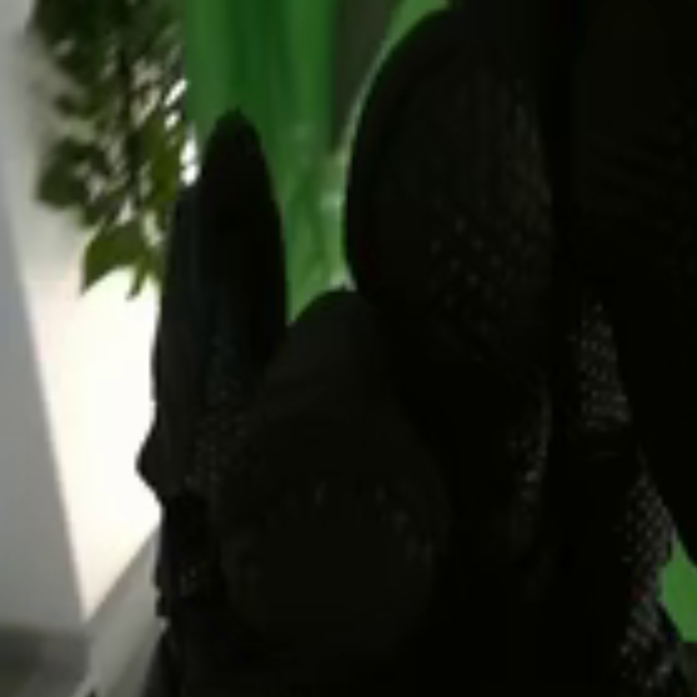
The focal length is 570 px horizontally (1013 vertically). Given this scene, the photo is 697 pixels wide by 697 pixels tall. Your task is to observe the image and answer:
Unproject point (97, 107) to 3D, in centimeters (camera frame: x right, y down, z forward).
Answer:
(-110.9, -61.0, 273.6)

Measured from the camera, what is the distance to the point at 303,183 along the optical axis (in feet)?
4.44

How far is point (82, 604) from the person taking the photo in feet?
9.68

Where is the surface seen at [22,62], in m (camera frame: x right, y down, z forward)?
(-1.366, -0.685, 2.631)

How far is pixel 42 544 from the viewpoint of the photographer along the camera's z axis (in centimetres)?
292.6

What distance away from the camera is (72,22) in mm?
2678

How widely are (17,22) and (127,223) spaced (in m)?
0.61

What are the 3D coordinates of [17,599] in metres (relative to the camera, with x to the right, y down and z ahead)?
(-1.601, 0.694, 3.026)

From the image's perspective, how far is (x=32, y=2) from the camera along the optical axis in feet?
7.94

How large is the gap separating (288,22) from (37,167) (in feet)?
6.10

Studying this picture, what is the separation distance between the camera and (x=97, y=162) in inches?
109.55

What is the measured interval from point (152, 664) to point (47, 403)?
3.564 ft

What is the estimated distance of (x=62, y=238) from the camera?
2.82m

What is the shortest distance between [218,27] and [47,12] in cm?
174.2

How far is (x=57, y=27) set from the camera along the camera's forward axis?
2.70 metres

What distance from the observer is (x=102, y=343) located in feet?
9.99

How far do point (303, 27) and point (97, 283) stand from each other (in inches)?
74.34

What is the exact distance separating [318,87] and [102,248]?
1.85 meters
